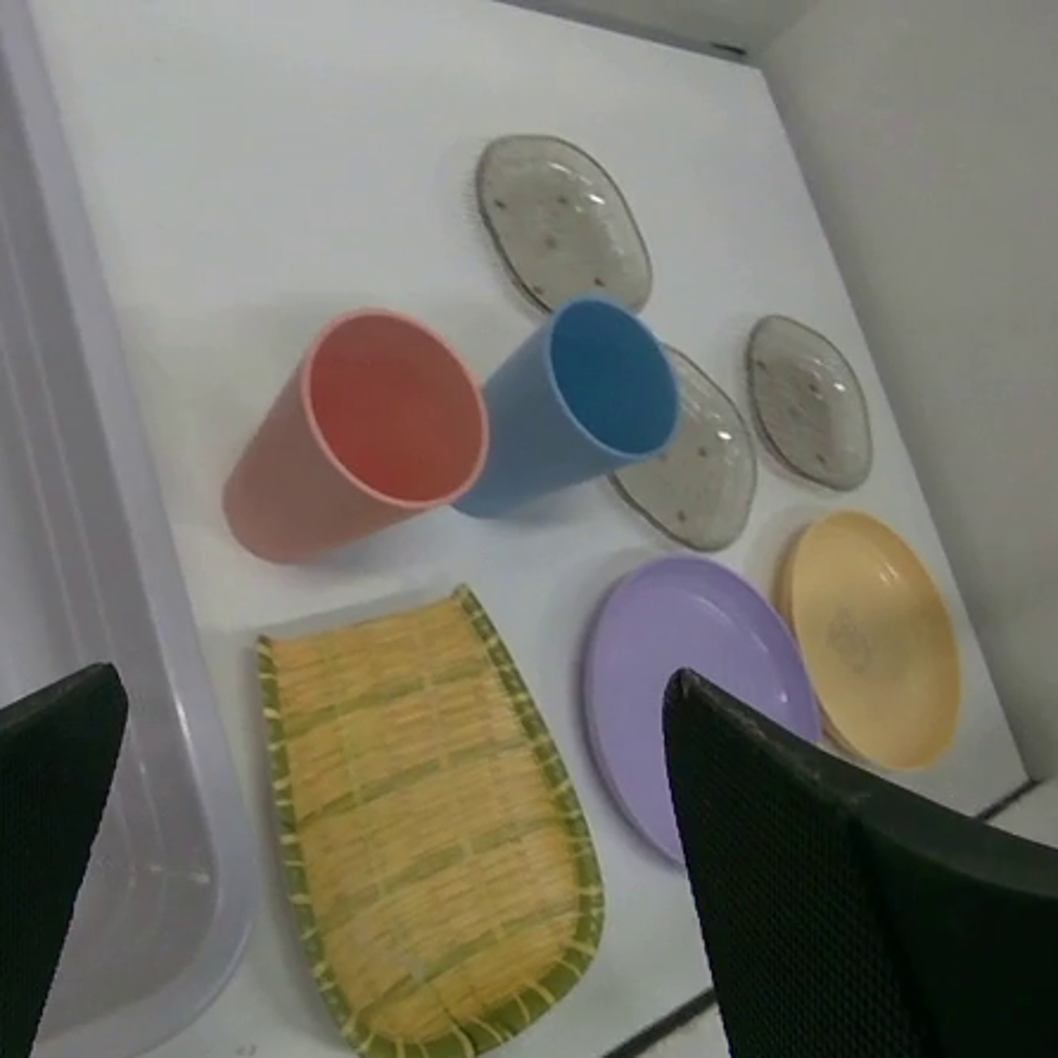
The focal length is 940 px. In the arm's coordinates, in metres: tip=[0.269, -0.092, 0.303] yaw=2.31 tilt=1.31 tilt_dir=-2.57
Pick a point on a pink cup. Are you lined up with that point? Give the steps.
Pink cup: pixel (366, 432)
Where the gripper would land if lowered straight down: (49, 838)
Error right in the image ≈ 0.109 m
Error up in the image ≈ 0.194 m
Image right, in the arm's axes = (cos(yaw), sin(yaw)) = (cos(2.31), sin(2.31)) = (-0.674, 0.739)
Image up, in the arm's axes = (-sin(yaw), cos(yaw)) = (-0.739, -0.674)
Move = error right · image right + error up · image up = 0.109 · (-0.674, 0.739) + 0.194 · (-0.739, -0.674) = (-0.217, -0.050) m
Goal = tip + move = (0.269, -0.092) + (-0.217, -0.050) = (0.052, -0.142) m
Length of the move = √((-0.217)² + (-0.050)²) = 0.223 m
Lined up (within 0.02 m)? 0.223 ≥ 0.02, so no
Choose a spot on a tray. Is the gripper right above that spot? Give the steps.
Tray: pixel (425, 855)
Where the gripper would land if lowered straight down: (49, 838)
Error right in the image ≈ 0.179 m
Error up in the image ≈ 0.003 m
Image right, in the arm's axes = (cos(yaw), sin(yaw)) = (cos(2.31), sin(2.31)) = (-0.674, 0.739)
Image up, in the arm's axes = (-sin(yaw), cos(yaw)) = (-0.739, -0.674)
Move = error right · image right + error up · image up = 0.179 · (-0.674, 0.739) + 0.003 · (-0.739, -0.674) = (-0.123, 0.130) m
Goal = tip + move = (0.269, -0.092) + (-0.123, 0.130) = (0.146, 0.038) m
Length of the move = √((-0.123)² + 0.130²) = 0.179 m
Lined up (within 0.02 m)? 0.179 ≥ 0.02, so no
